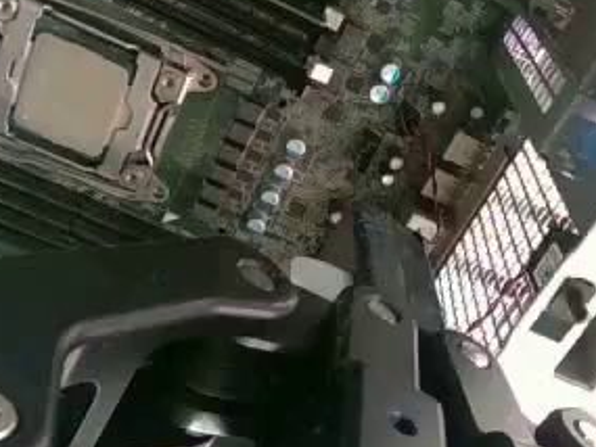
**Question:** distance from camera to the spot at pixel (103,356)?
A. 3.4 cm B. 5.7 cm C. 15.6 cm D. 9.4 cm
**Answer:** D

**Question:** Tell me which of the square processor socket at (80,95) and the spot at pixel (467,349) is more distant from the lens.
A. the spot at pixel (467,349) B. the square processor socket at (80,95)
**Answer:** B

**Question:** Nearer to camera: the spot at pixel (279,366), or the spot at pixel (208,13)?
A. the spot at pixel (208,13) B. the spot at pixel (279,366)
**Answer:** B

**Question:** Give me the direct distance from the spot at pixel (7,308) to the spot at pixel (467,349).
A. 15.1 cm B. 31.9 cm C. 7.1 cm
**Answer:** C

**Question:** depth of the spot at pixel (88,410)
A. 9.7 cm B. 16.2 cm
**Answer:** A

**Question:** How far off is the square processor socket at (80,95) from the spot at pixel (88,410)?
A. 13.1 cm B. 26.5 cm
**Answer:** B

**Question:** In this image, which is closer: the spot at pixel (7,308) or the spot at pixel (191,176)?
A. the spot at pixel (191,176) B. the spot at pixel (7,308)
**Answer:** B

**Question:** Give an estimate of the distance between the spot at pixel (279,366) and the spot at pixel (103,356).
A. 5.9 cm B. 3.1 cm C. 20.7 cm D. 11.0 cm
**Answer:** B

